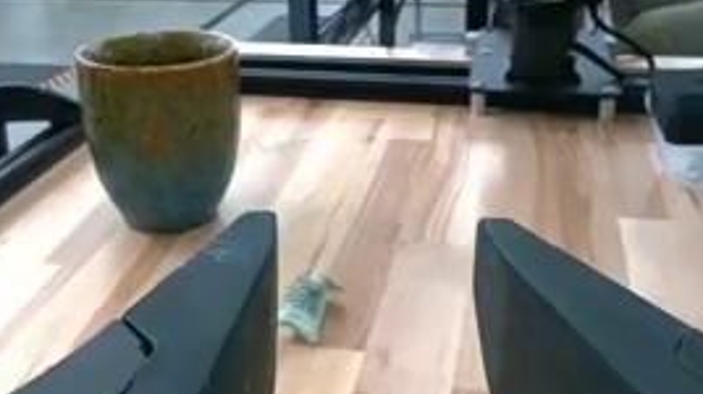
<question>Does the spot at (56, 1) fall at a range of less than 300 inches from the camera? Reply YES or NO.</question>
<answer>YES.</answer>
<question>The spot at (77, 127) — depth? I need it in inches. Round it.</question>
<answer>27 inches.</answer>
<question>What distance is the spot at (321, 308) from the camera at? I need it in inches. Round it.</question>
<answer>18 inches.</answer>
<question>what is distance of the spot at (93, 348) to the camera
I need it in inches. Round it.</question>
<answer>3 inches.</answer>
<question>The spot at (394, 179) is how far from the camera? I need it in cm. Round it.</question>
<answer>62 centimeters.</answer>
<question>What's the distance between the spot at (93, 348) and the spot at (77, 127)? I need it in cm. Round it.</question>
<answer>66 centimeters.</answer>
